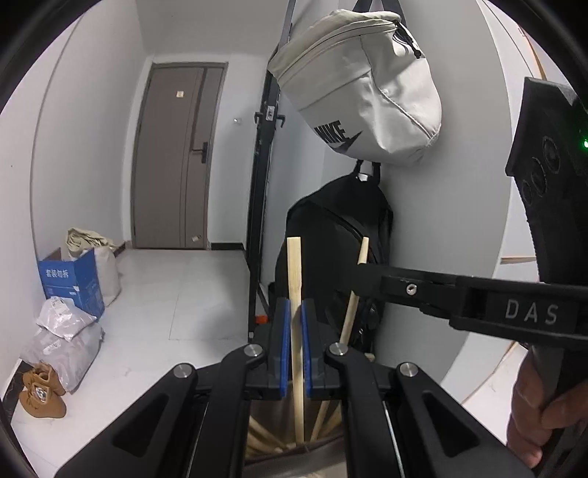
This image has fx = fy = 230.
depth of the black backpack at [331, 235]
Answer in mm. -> 324 millimeters
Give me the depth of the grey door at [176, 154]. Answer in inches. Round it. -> 73 inches
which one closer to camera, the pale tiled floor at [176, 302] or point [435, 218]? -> point [435, 218]
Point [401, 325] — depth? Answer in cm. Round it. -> 34 centimeters
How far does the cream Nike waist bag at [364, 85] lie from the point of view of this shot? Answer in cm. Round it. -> 20 centimeters
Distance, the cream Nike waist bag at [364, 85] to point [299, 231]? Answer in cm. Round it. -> 26 centimeters
